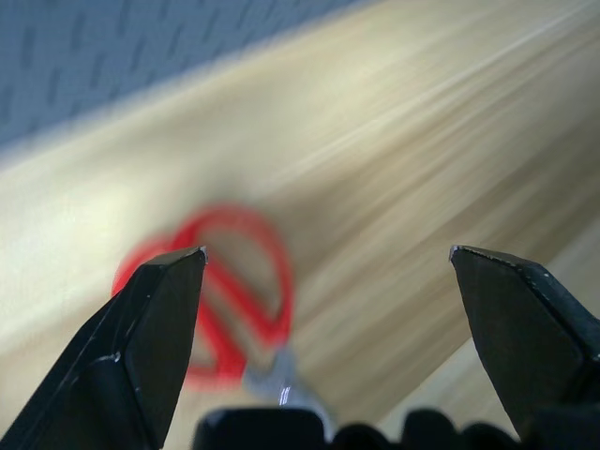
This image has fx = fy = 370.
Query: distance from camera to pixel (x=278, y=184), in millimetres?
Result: 223
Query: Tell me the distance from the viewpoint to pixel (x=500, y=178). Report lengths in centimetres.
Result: 24.2
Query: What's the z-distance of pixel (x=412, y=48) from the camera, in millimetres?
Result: 273
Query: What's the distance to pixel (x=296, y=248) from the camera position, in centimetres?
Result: 21.0
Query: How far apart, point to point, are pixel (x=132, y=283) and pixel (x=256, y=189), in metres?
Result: 0.149
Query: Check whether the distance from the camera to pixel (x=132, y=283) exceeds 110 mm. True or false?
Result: False
